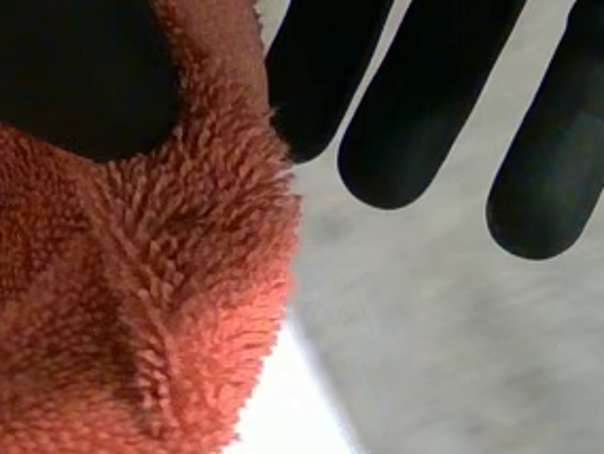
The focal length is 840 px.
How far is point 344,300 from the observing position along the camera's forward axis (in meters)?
0.710

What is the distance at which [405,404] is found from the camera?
696mm

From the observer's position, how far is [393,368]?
69.7cm

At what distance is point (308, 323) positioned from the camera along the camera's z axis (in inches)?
28.61

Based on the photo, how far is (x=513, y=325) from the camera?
25.69 inches

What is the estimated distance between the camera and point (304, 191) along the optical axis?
0.716 m

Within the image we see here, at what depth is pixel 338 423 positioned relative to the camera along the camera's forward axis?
0.712 meters

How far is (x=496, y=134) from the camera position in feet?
2.113
